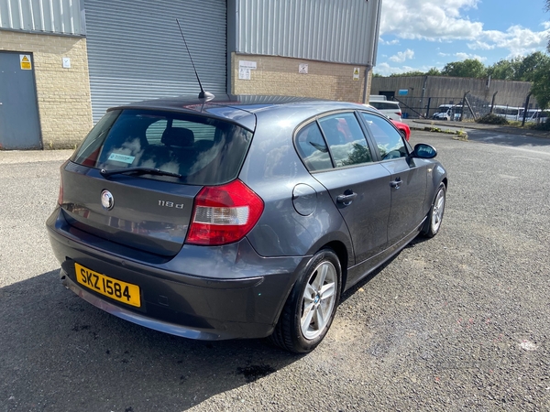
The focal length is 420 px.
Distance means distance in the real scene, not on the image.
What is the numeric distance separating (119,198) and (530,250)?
15.1 feet

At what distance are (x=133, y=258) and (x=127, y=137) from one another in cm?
84

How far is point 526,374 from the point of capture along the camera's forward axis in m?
2.71

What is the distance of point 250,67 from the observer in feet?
46.4

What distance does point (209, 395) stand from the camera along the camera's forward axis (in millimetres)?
2430

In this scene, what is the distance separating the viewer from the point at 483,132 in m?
22.5

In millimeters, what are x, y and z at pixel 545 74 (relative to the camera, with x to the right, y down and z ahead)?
(14625, -7102, 22750)

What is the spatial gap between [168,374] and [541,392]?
89.2 inches

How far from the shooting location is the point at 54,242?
2904 mm

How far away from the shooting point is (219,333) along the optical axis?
7.91 ft

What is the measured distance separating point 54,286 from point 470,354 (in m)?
3.33

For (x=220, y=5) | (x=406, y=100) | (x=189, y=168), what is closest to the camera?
(x=189, y=168)

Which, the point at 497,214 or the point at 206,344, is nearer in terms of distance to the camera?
the point at 206,344

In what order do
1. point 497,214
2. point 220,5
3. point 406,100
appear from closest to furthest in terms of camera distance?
point 497,214
point 220,5
point 406,100

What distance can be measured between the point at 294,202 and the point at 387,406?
128 cm

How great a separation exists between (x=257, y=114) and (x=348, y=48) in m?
15.1

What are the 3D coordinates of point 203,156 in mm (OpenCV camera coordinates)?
(-409, -288, 2428)

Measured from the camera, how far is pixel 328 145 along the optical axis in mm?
3084

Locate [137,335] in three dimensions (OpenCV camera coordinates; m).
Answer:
(-0.97, 0.91, 2.95)

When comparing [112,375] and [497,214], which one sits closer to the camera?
[112,375]

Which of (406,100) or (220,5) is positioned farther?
(406,100)

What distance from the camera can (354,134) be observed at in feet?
11.4

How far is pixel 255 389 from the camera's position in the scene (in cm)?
249
